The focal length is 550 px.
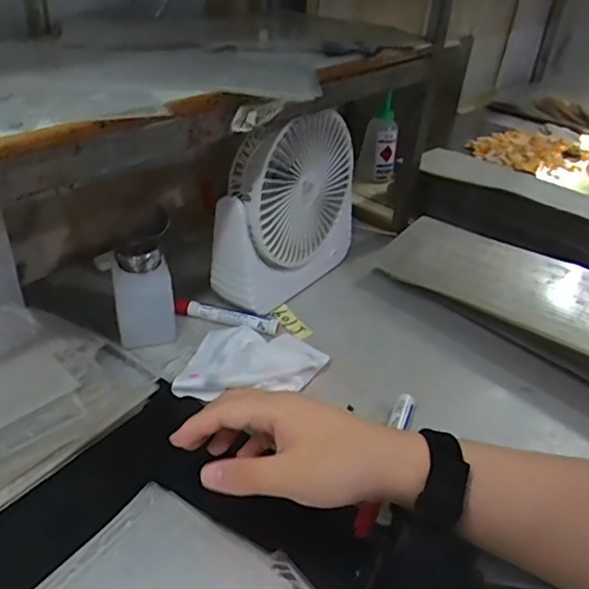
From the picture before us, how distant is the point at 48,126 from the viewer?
0.311 metres

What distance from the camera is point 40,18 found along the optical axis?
1.824 feet

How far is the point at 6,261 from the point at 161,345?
162 millimetres

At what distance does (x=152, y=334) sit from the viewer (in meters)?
0.536

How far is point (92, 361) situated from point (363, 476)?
10.20 inches

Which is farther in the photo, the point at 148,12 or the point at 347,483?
the point at 148,12

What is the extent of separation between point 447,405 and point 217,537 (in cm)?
26.2

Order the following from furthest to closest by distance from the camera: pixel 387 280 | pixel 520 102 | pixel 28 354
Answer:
pixel 520 102 → pixel 387 280 → pixel 28 354

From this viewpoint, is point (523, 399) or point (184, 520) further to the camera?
point (523, 399)

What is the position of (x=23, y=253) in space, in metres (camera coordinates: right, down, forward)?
(-0.318, -0.048, 0.644)

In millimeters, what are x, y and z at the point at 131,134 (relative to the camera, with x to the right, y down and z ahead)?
(-102, -100, 344)

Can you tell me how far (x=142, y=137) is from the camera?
0.351 m

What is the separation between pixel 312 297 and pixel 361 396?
0.163 m

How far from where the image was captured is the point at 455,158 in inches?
36.60

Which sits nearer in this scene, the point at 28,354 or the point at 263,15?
the point at 28,354

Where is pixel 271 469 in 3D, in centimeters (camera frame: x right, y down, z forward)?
(-1.4, 10.7, 33.8)

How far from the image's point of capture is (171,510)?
39.1 centimetres

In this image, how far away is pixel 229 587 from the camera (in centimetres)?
35.1

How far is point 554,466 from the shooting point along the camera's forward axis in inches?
13.78

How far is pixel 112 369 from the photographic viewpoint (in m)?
0.497

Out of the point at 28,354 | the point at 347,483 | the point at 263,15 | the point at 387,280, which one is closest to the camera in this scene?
the point at 347,483

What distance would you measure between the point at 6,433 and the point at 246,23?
0.622 metres

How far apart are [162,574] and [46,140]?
27.7 centimetres
